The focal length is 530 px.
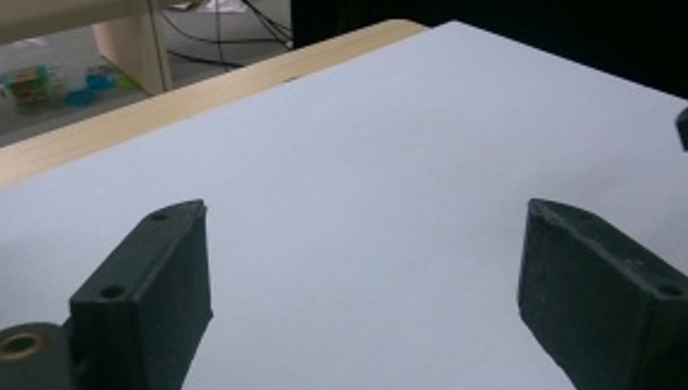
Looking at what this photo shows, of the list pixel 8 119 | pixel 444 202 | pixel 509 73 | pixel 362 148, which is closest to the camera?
pixel 444 202

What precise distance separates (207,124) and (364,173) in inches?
6.49

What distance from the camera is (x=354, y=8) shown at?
1498 mm

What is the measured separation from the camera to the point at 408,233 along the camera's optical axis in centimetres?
37.2

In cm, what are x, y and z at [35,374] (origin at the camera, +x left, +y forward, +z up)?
(3.6, 6.0, -2.1)

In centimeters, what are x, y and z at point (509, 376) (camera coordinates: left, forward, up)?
(-8.9, 28.4, -9.8)

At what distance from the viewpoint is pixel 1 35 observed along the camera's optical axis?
4.597 feet

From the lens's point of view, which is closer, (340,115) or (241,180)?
(241,180)

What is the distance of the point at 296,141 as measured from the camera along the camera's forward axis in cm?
46.5

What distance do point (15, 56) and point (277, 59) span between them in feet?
6.472

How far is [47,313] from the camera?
0.311 metres

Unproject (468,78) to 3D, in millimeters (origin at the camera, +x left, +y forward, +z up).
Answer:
(-130, 557, 122)

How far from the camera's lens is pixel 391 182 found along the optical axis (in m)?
0.417

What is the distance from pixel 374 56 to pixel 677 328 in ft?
1.846

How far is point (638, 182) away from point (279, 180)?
282mm

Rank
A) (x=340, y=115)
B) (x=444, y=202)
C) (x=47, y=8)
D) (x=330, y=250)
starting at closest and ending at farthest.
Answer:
1. (x=330, y=250)
2. (x=444, y=202)
3. (x=340, y=115)
4. (x=47, y=8)

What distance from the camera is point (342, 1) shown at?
152.6 centimetres

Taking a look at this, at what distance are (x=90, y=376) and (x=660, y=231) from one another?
0.400 metres

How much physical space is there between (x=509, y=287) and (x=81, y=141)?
406 millimetres

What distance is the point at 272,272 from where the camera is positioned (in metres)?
0.342

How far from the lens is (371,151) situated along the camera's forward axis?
45.1cm

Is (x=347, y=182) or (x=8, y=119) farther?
(x=8, y=119)

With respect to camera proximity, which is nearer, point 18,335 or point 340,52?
point 18,335
